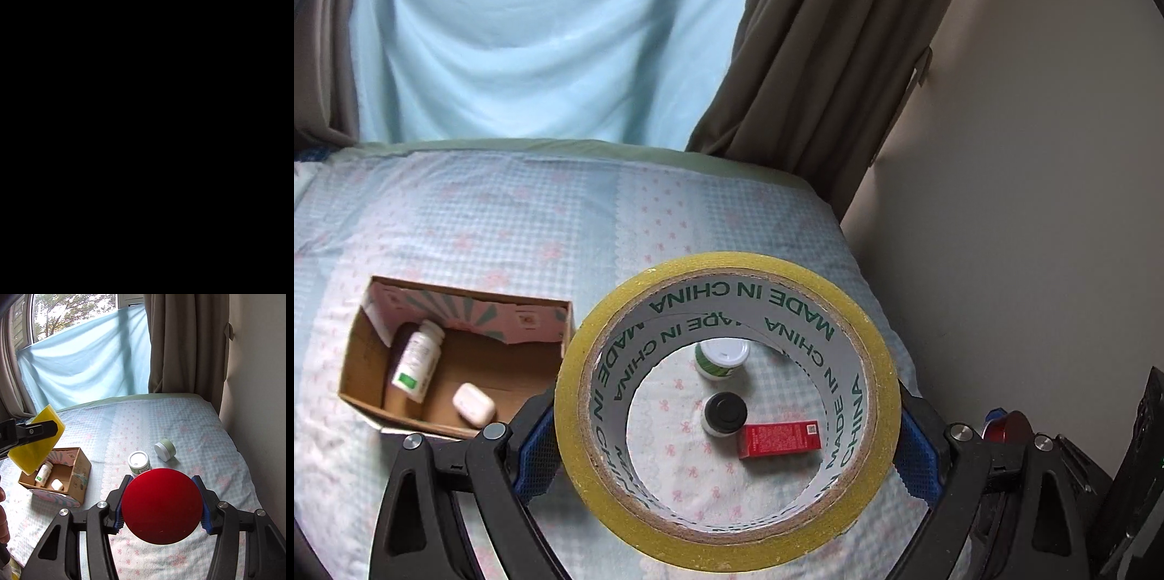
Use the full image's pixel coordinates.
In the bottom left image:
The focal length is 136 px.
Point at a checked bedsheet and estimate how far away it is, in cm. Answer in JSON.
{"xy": [183, 416], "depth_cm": 61.9}
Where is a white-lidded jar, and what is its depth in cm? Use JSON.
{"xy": [139, 462], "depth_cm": 40.8}
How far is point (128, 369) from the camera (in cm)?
86.9
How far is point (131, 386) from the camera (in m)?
0.97
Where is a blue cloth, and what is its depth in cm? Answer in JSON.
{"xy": [84, 359], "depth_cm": 74.6}
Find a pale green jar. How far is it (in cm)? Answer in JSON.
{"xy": [165, 449], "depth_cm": 42.3}
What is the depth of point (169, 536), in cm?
7.1
